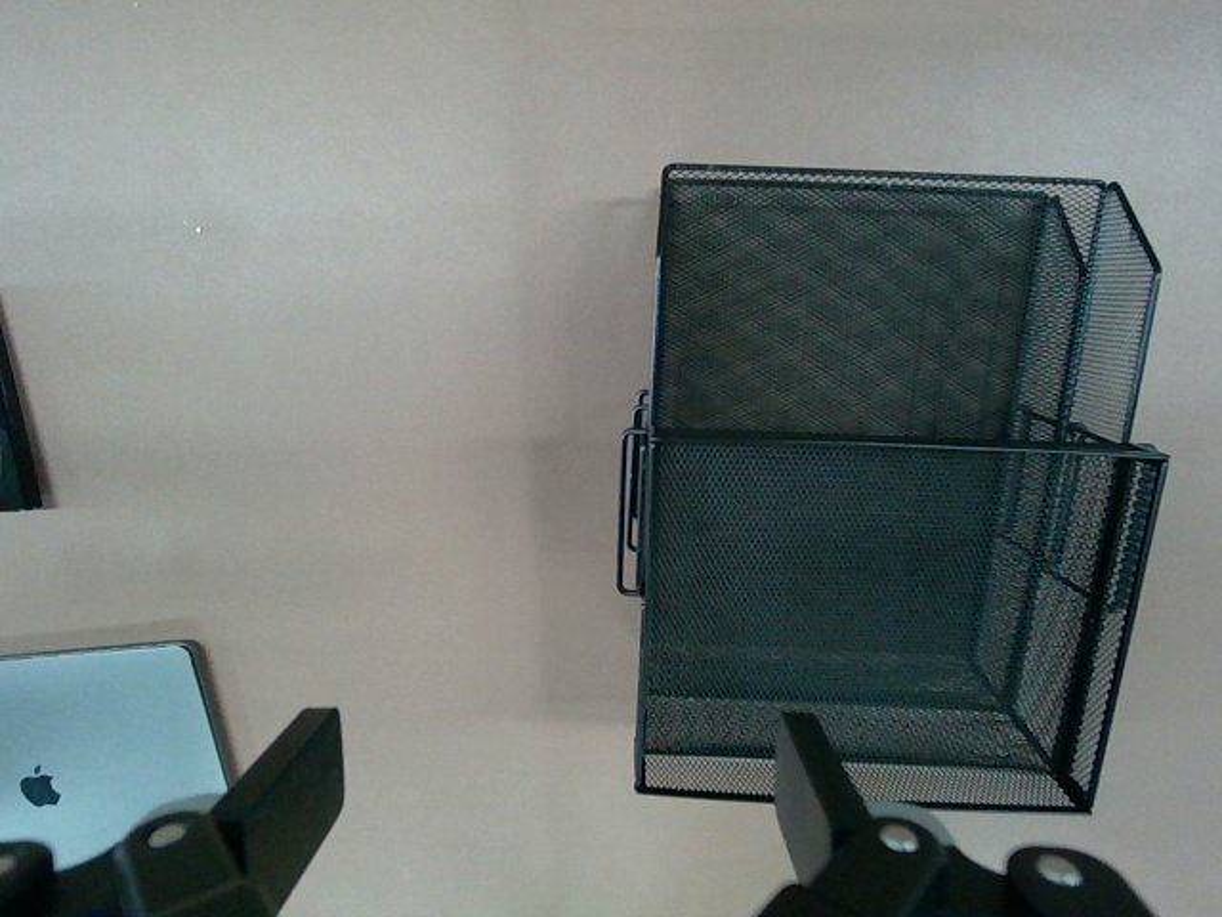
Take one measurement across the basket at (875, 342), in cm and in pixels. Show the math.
Actual span: about 36.6 cm
Edges: (881, 797), (904, 175)
Span in the image = sqrt((904 - 881)^2 + (797 - 175)^2) = 622 px
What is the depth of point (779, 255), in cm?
47.3
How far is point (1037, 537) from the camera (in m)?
0.460
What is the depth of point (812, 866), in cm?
12.0
